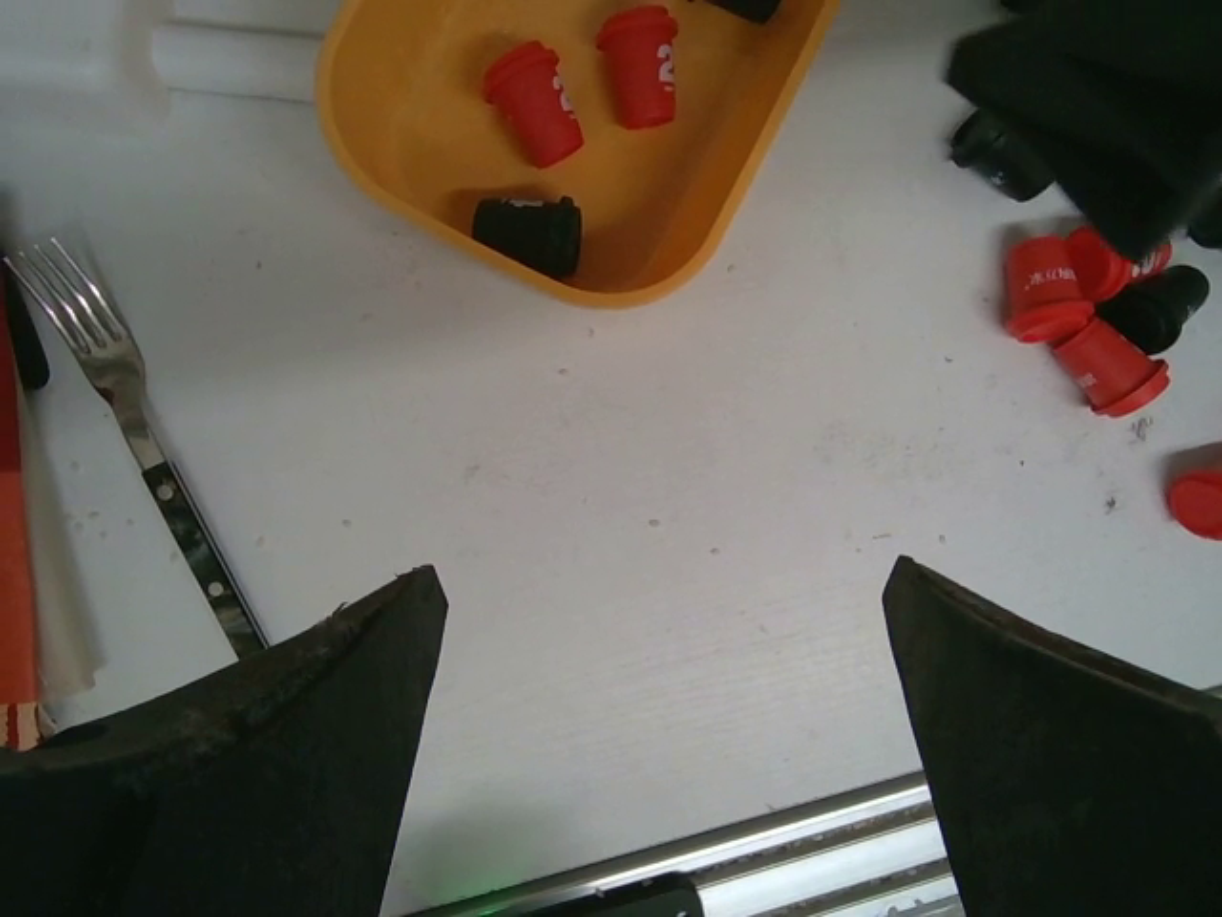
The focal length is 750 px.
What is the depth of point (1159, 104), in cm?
17.1
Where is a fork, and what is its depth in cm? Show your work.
Position in the image: (83, 314)
Edge pixels: (37, 245), (244, 596)
Apparent size = sqrt((244 - 37)**2 + (596 - 245)**2) = 407 px
Actual size ~ 17.2 cm
Depth = focal length * actual size / apparent size = 750 * 17.2 / 407 = 31.7 cm
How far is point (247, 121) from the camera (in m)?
0.328
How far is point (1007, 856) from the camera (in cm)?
9.5
